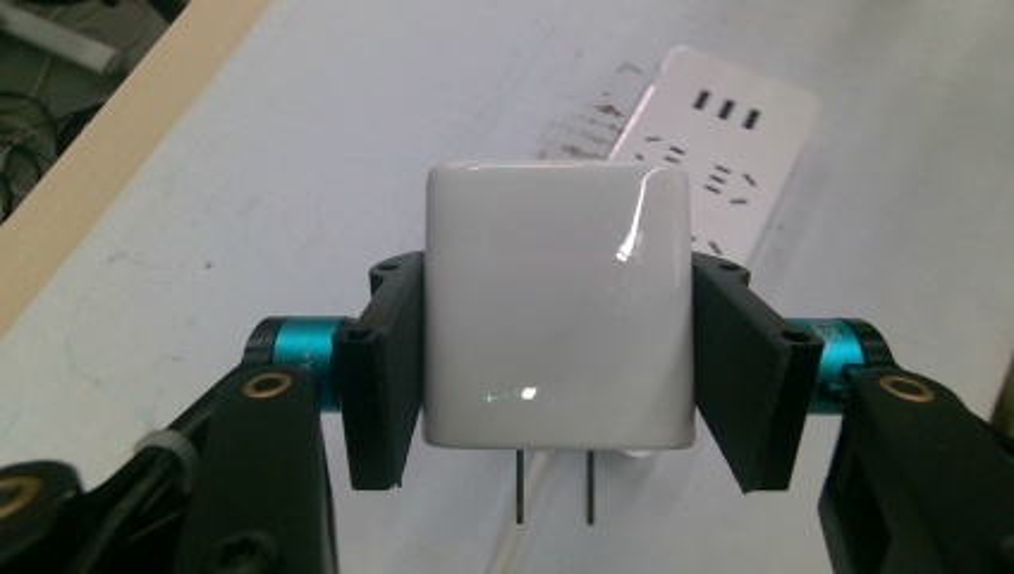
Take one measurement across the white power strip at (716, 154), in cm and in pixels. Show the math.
Actual size ≈ 8.9 cm
Opposite edges: (631, 115), (783, 185)
Size in pixels = √((783 − 631)² + (185 − 115)²) = 167 px
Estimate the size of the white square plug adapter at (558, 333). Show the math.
Actual size ≈ 5.1 cm
Opposite edges: (558, 163), (558, 446)
Size in pixels = 446 − 163 = 283 px
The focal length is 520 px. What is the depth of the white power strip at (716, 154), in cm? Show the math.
Distance = focal length × actual size ÷ size in pixels = 520 × 8.9 ÷ 167 = 27.7 cm
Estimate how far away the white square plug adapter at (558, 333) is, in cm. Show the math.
Distance = focal length × actual size ÷ size in pixels = 520 × 5.1 ÷ 283 = 9.4 cm
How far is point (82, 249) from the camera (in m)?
0.342
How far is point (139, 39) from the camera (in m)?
1.214
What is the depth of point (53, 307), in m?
0.331
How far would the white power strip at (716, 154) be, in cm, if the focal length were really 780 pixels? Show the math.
Distance = focal length × actual size ÷ size in pixels = 780 × 8.9 ÷ 167 = 41.6 cm
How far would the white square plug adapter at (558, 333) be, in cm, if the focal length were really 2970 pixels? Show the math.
Distance = focal length × actual size ÷ size in pixels = 2970 × 5.1 ÷ 283 = 53.5 cm
